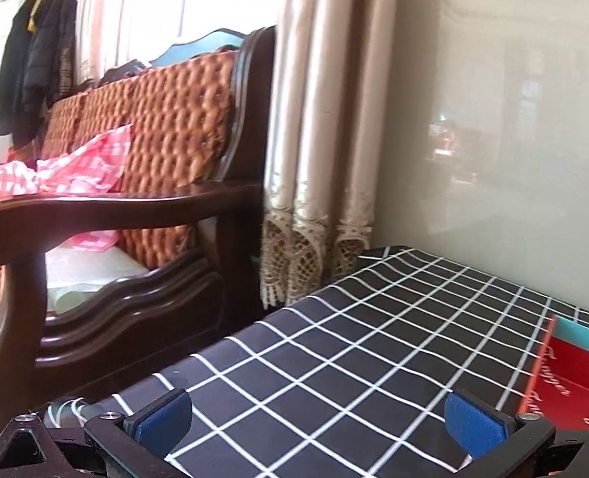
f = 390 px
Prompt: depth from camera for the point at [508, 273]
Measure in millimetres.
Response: 528 mm

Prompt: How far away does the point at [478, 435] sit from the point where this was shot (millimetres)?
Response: 95 mm

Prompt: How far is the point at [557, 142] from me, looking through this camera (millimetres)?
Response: 455 mm

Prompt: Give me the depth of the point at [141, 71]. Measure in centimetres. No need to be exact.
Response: 102 cm

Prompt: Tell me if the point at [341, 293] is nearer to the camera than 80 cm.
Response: Yes

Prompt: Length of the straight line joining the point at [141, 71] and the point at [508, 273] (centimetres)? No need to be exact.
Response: 108 cm

